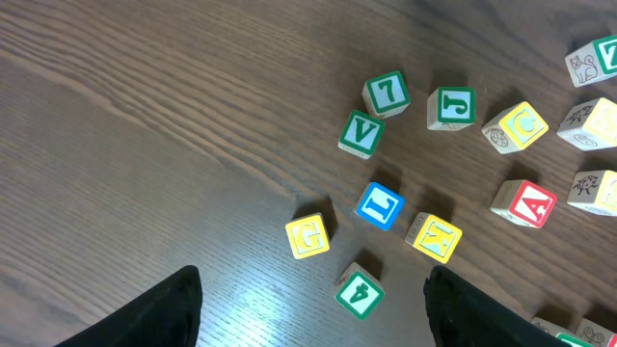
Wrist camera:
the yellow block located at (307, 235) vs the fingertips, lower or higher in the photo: higher
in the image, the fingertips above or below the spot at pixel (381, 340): above
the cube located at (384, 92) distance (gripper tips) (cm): 20.1
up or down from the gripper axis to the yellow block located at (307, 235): down
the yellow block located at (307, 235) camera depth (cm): 25.5
